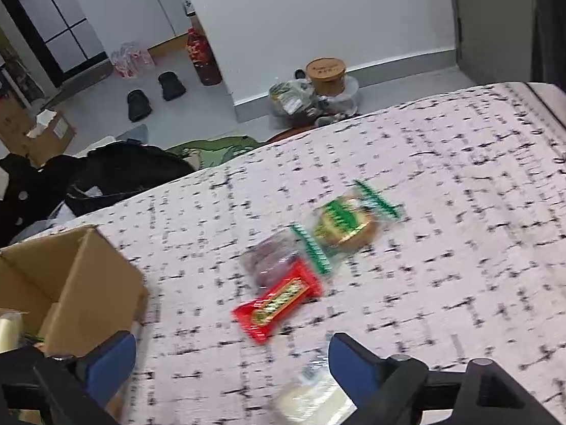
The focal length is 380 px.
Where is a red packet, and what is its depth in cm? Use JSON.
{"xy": [258, 318], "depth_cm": 29.2}
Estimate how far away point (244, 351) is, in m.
0.296
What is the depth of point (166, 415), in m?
0.281
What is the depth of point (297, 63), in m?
1.253
